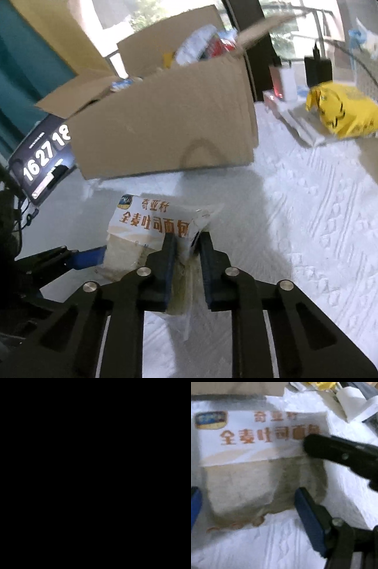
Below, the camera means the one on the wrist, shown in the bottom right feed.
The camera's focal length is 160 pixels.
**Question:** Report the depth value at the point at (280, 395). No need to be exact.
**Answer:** around 22cm

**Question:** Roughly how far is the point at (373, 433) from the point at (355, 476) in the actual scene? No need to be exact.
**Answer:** around 21cm

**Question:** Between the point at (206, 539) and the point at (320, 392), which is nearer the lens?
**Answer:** the point at (206, 539)

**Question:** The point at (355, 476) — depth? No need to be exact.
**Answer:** around 28cm

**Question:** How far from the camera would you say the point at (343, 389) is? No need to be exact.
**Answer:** around 31cm

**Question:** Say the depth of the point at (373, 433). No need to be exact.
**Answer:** around 40cm

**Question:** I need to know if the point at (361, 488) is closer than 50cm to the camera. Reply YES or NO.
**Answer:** YES

